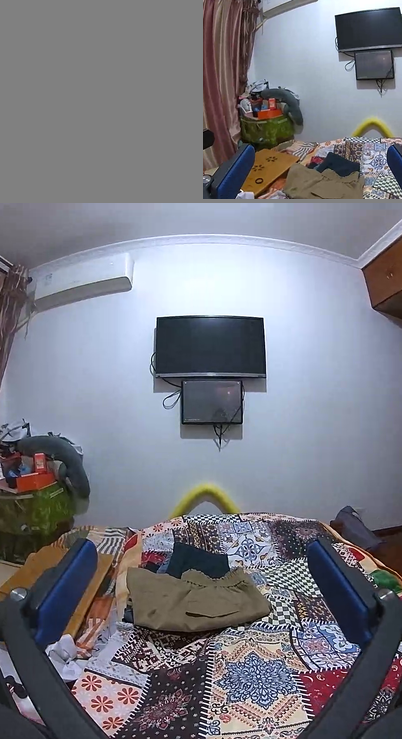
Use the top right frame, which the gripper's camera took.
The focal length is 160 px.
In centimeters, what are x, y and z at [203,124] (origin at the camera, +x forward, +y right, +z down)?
(152.6, -112.8, 27.3)

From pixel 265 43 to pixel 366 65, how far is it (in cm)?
151.0

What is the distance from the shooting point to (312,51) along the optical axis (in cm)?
186.3

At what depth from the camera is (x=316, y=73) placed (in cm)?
187.1

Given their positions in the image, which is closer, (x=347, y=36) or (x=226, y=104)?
(x=347, y=36)

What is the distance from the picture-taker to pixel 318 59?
6.018 feet

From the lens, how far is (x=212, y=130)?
1.607 metres

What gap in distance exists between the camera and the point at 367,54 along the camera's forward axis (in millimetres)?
1464

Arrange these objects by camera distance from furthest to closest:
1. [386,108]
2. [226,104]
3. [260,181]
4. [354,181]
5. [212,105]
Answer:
[226,104]
[212,105]
[386,108]
[260,181]
[354,181]

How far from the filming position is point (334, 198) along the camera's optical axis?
455 millimetres

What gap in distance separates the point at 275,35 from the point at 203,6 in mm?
1160

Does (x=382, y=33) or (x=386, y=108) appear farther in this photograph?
(x=386, y=108)

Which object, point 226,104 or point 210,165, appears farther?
point 226,104

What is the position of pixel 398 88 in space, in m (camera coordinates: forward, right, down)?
(1.403, 0.974, -0.118)

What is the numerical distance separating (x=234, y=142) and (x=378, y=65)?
73.33 inches

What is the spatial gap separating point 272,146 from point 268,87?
86.0cm

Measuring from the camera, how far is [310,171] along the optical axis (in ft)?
2.153

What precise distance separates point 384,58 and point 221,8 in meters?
2.213

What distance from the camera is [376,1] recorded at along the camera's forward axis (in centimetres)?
136.7

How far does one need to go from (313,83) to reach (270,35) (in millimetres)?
1016

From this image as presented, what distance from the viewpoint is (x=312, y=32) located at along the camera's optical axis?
183.0 cm

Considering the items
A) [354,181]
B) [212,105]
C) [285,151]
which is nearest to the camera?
[354,181]

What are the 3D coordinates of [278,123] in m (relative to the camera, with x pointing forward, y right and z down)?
(1.827, -0.287, 0.282)
